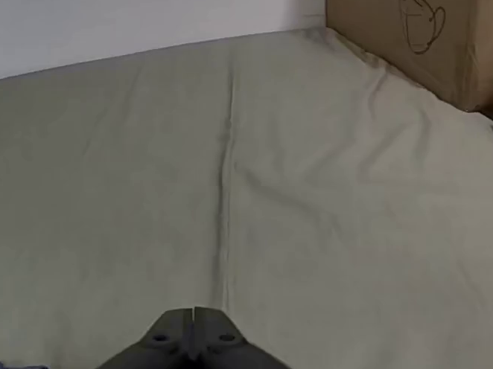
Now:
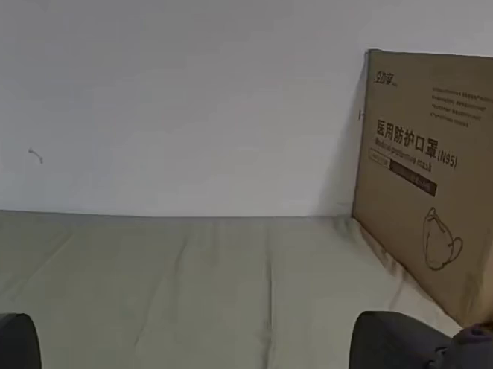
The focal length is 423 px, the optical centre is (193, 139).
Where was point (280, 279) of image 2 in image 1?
[244, 84]
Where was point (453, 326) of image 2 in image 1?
[452, 110]
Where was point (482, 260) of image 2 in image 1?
[471, 25]
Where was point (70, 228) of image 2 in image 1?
[22, 86]
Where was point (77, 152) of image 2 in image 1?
[17, 7]
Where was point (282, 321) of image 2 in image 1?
[245, 120]
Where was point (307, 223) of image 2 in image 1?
[277, 36]
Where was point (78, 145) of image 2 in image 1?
[17, 0]
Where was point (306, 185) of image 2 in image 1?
[270, 0]
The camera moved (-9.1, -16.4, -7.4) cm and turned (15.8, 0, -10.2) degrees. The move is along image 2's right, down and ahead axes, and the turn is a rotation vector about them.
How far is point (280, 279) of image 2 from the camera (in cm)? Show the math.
Match in image 1: (244, 84)
Lens distortion: too large to triangulate
Depth ≈ 84.5 cm
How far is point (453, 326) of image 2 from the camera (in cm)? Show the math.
Match in image 1: (452, 110)
Lens distortion: too large to triangulate
Depth ≈ 64.5 cm
